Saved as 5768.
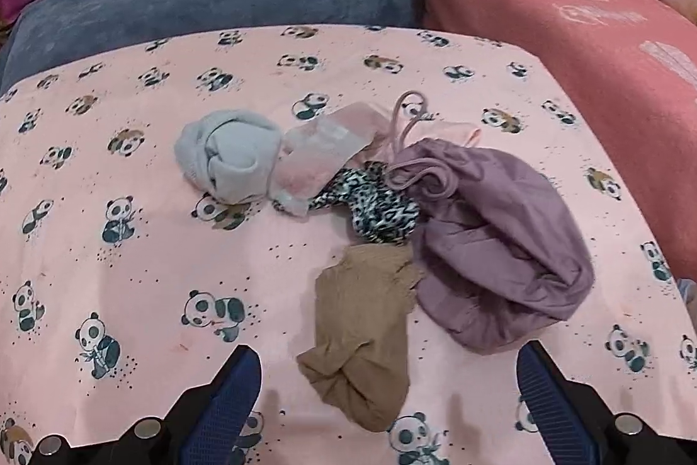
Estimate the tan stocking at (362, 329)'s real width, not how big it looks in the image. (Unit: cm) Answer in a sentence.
That'd be about 4.4 cm.

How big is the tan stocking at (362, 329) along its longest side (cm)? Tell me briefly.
Roughly 8.7 cm.

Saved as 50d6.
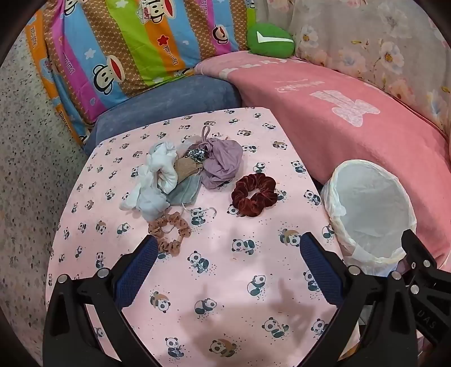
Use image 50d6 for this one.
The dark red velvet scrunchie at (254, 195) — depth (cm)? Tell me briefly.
About 29.7 cm from the camera.

